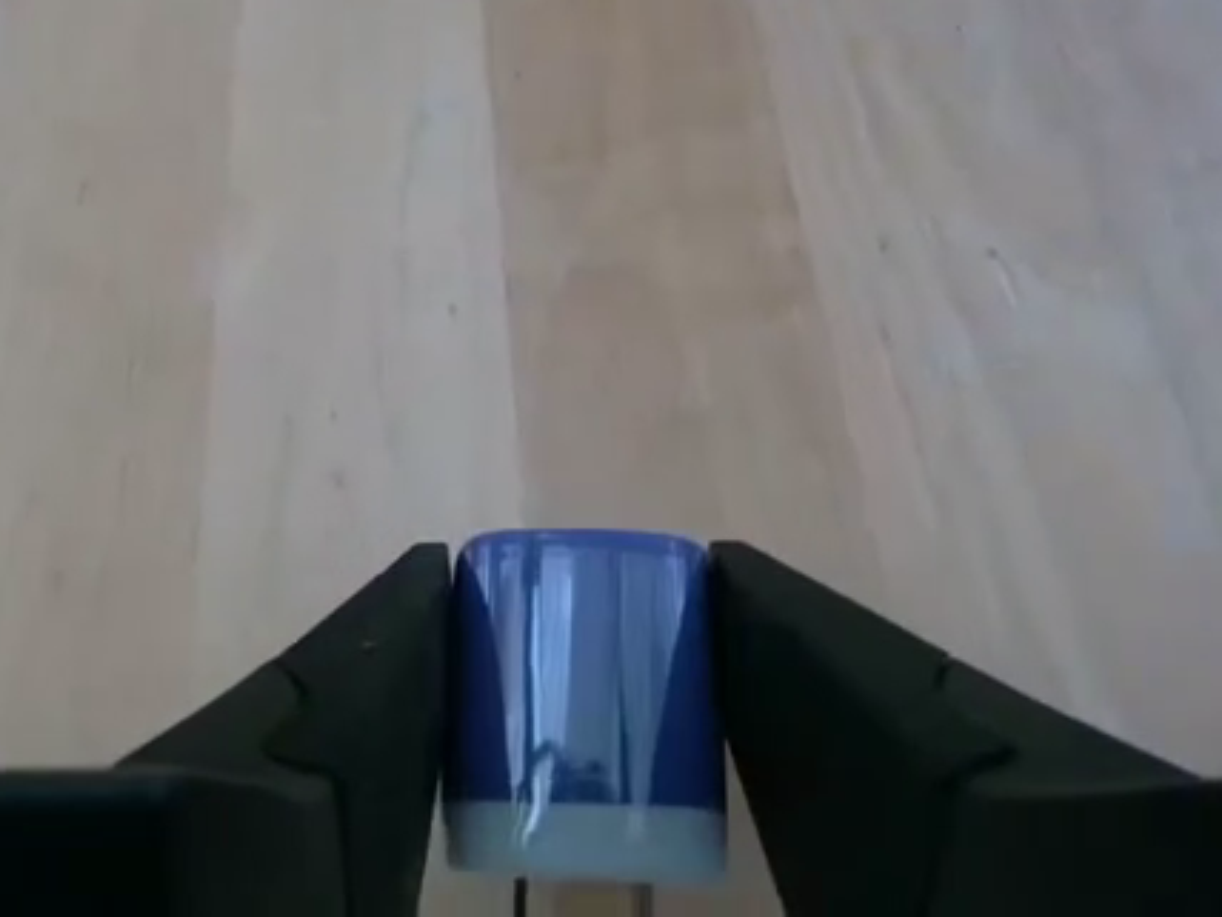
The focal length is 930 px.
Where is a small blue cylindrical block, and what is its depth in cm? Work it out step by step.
Pixel: (586, 698)
Edge pixels: (450, 699), (718, 712)
Apparent size = √((718 - 450)² + (712 - 699)²) = 268 px
Physical size ≈ 2.6 cm
Distance from the camera = focal length · physical size / apparent size = 930 · 2.6 / 268 = 9.0 cm
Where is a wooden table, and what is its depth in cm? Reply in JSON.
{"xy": [141, 264], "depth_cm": 15.1}
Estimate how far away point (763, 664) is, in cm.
8.7
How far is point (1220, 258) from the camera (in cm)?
13.5
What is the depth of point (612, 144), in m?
0.152
